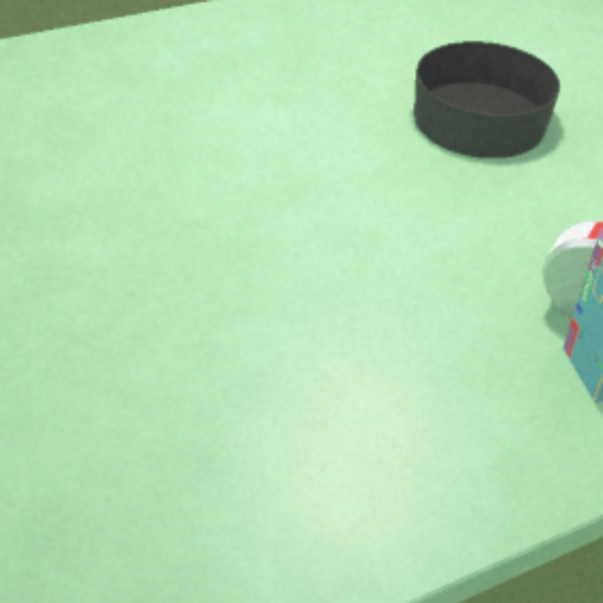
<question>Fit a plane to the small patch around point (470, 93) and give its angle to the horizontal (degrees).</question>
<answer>1°.</answer>
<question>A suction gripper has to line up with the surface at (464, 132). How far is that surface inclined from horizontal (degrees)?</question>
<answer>85°.</answer>
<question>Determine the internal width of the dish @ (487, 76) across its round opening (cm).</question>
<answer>14.0 centimeters.</answer>
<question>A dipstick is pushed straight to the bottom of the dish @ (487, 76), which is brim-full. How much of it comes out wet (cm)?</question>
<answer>4.7 centimeters.</answer>
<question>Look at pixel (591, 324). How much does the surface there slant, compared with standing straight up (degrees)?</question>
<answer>0°.</answer>
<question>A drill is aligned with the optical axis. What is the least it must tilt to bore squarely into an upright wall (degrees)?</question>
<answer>43°.</answer>
